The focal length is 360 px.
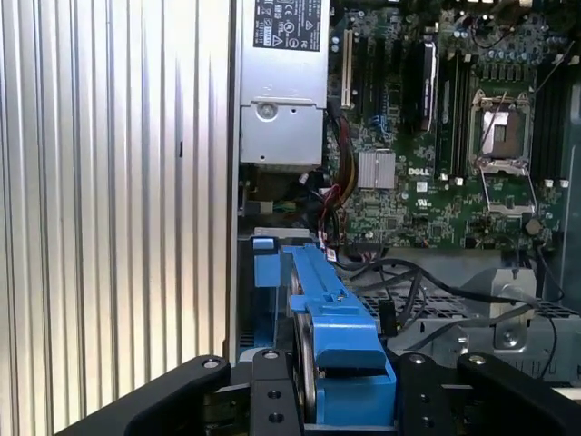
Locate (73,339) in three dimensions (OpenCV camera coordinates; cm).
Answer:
(-27.4, 14.6, 44.9)

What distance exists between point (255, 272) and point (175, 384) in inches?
7.93

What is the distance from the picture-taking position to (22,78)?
1.395 feet

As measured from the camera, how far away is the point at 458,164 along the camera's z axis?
0.443 metres

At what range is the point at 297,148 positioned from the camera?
11.22 inches

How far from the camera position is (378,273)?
0.459 metres

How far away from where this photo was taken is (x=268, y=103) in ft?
0.919

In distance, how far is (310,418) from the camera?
10.2cm

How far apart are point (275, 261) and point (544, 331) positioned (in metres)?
0.307

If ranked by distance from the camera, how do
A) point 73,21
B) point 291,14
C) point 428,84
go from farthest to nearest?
point 73,21 → point 428,84 → point 291,14

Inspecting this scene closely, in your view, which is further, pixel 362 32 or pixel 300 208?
pixel 362 32

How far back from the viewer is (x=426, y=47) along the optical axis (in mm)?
363

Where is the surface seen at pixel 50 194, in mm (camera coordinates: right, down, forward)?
(-303, -36, 450)

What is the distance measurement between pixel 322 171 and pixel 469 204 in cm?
19.8

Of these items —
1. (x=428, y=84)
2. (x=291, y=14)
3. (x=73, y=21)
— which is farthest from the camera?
(x=73, y=21)

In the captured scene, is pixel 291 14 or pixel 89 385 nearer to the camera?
pixel 291 14

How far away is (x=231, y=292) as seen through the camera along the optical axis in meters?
0.282

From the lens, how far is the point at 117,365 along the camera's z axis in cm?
45.4

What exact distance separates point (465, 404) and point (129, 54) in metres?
0.484

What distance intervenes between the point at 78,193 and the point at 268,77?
31.1cm

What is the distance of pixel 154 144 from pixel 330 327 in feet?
1.323

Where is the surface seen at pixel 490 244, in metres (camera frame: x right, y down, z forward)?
(0.258, 0.028, 0.460)
